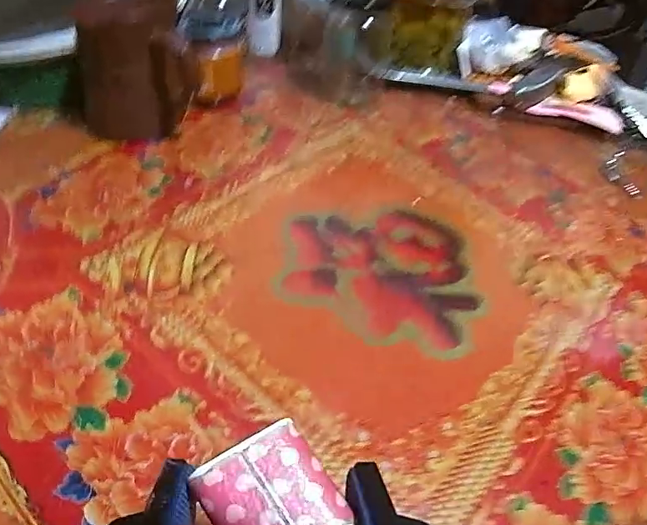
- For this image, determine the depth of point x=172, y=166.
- 38.2 cm.
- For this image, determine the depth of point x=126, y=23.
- 33.6 cm.
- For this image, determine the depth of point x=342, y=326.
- 28.9 cm.
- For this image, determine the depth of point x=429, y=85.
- 51.4 cm.
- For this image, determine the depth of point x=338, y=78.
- 46.3 cm.
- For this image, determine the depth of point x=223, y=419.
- 23.9 cm.
